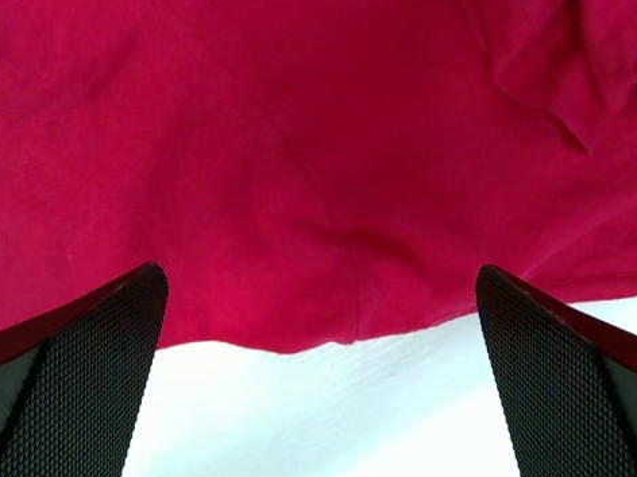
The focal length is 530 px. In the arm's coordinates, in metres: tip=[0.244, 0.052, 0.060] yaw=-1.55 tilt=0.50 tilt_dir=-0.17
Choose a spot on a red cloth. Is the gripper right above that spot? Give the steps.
Red cloth: pixel (320, 101)
Where the gripper would land: (307, 217)
Offset right in the image ≈ 0.004 m
Offset up in the image ≈ 0.041 m
Image right, in the arm's axes = (cos(yaw), sin(yaw)) = (cos(-1.55), sin(-1.55)) = (0.021, -1.000)
Image up, in the arm's axes = (-sin(yaw), cos(yaw)) = (1.000, 0.021)
Move = offset right × image right + offset up × image up = 0.004 × (0.021, -1.000) + 0.041 × (1.000, 0.021) = (0.041, -0.003) m
Target = tip + move = (0.244, 0.052) + (0.041, -0.003) = (0.285, 0.049) m
Distance to move = √(0.041² + (-0.003)²) = 0.041 m
Lined up (within 0.02 m)? 0.041 ≥ 0.02, so no
